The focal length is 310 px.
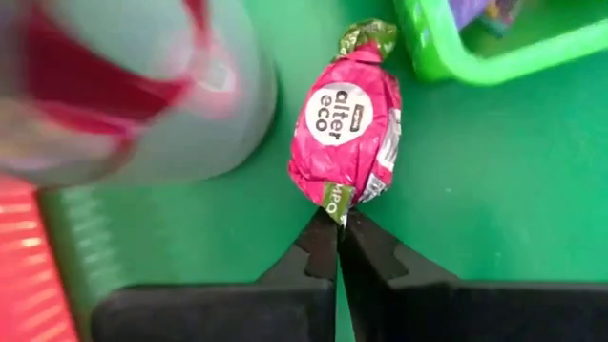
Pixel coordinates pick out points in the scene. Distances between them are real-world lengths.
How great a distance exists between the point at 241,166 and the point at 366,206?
0.050m

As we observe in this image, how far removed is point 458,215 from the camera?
11.3 cm

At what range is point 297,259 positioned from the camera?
67 mm

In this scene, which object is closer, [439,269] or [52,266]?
[439,269]

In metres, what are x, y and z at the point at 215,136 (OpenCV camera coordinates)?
(-0.023, -0.009, 0.081)

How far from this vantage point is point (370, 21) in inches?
4.07

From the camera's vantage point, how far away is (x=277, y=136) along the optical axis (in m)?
0.121

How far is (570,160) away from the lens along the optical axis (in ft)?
0.360

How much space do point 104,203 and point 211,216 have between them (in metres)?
0.047

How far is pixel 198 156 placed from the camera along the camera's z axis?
3.30 inches

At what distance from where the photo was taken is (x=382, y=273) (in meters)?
0.062

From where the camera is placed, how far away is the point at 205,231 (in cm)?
12.3

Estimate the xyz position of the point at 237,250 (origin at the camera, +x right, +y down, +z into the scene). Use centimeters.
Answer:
(-2.6, 3.1, 12.2)

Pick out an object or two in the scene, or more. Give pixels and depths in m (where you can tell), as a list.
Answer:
- pink foil-wrapped candy (345, 128): 0.095 m
- silver soda can (133, 85)
- green tray (476, 47): 0.111 m

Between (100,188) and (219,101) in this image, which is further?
(100,188)

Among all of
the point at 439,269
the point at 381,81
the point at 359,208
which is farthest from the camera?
the point at 359,208

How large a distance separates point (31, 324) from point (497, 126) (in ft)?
0.582
